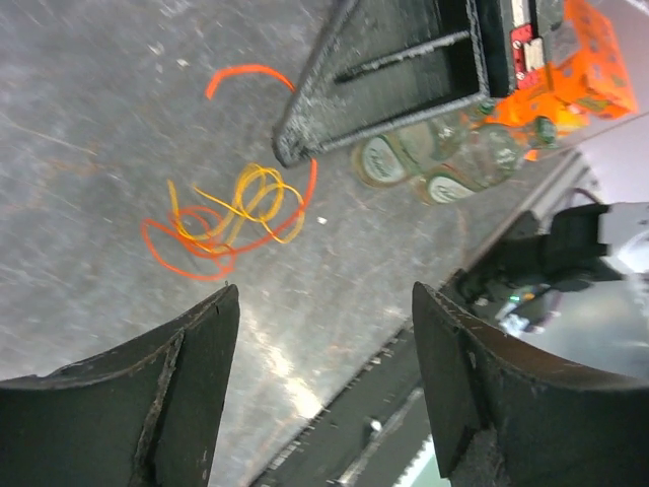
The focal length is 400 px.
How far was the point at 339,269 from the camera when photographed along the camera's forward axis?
42.1 cm

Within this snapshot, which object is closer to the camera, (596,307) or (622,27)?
(622,27)

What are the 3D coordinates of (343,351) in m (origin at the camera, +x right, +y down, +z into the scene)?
(0.013, 0.110, 0.407)

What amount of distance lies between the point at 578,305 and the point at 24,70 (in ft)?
2.412

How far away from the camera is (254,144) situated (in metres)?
0.398

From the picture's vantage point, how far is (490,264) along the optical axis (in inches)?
20.43

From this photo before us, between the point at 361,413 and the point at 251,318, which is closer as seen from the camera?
the point at 251,318

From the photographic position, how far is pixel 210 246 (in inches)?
14.17

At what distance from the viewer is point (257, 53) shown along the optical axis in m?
0.417

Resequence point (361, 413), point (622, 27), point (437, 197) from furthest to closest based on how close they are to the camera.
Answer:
point (622, 27), point (437, 197), point (361, 413)

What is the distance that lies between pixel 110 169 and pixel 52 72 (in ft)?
0.294

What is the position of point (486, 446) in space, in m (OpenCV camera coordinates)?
(0.031, 0.040, 0.078)

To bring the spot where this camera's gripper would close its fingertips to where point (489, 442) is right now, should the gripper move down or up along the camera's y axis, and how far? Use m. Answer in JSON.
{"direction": "down", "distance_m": 0.019}

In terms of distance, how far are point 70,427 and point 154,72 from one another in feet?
1.240

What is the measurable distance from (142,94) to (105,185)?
9.0 cm

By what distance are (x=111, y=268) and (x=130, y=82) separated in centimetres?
16.6

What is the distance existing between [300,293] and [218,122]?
0.185 metres

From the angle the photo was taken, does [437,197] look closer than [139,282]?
No

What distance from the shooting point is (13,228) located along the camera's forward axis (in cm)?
29.2

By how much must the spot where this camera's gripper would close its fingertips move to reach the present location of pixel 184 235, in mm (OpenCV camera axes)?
(-127, -27, 201)

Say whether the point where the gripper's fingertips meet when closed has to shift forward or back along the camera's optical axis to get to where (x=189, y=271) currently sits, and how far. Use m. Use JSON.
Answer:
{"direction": "forward", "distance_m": 0.198}

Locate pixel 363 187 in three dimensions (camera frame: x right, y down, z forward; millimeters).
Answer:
(37, -65, 454)

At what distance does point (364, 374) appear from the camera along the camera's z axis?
413mm

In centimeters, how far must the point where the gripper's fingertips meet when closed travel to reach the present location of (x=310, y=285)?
25.4

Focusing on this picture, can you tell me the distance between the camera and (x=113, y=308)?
315 mm

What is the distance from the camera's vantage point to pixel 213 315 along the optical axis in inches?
4.51

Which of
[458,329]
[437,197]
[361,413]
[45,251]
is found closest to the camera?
[458,329]
